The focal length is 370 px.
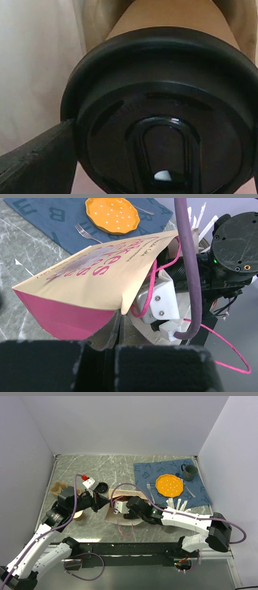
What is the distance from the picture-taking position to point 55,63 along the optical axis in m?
0.262

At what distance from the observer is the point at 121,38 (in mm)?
134

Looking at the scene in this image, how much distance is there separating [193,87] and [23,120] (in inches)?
6.68

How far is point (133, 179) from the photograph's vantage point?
0.152 metres

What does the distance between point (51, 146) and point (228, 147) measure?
2.49 inches

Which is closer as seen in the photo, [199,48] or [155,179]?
[199,48]

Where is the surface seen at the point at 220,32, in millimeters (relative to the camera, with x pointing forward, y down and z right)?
(155, -28, 39)

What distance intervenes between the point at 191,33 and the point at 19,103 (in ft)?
0.526

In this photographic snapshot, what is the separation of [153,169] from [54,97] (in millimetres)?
137

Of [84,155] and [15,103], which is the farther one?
[15,103]

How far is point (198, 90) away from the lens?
122mm

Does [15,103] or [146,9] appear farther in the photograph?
[15,103]

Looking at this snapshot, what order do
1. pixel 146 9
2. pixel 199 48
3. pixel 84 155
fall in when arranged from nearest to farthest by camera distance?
pixel 199 48 < pixel 84 155 < pixel 146 9

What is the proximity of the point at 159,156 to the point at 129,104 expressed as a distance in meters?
0.028

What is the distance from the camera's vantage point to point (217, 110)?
127mm

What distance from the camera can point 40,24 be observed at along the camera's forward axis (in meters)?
0.249

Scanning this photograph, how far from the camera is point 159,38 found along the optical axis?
0.128 meters

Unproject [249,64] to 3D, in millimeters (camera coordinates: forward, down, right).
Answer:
(133, -12, 45)

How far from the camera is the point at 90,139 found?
0.480 ft

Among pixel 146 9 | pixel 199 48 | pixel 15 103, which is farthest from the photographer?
pixel 15 103

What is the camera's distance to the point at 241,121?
127 mm

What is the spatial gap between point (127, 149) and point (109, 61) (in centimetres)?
3.4

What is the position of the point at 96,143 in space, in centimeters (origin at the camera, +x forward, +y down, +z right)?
(14.7, 1.8, -1.2)
